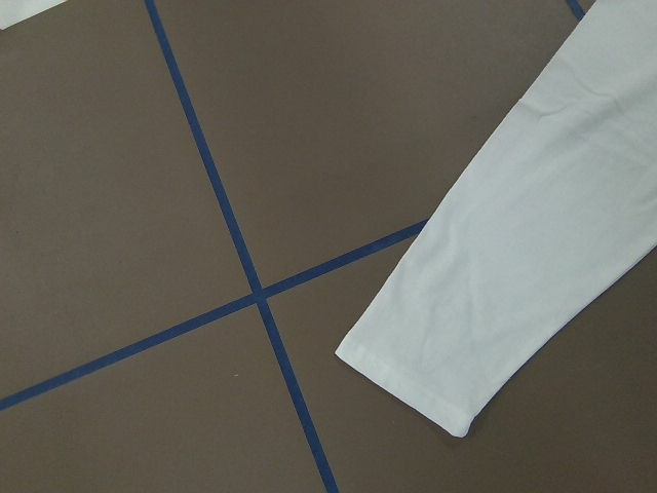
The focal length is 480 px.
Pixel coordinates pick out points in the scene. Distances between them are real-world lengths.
Between the spot at pixel <149, 205> and the spot at pixel <334, 366>, the distance is 243 millimetres.
The spot at pixel <111, 192> appears at a camera distance of 487 millimetres.
The depth of the spot at pixel <118, 118> is 503 millimetres.
Weighing the spot at pixel <573, 418> against the spot at pixel <46, 163> for camera distance, the nearer is the spot at pixel <573, 418>.
Between the spot at pixel <461, 422> and the spot at pixel <149, 205>, the lens is nearest to the spot at pixel <461, 422>.
The photo places the spot at pixel <334, 366> at a depth of 432 millimetres.
Measured in 3D, the distance from the spot at pixel <46, 163> to the spot at pixel <111, 192> is 82 millimetres.
As the crow flies, the spot at pixel <461, 422> to the spot at pixel <118, 118> is 451 millimetres.
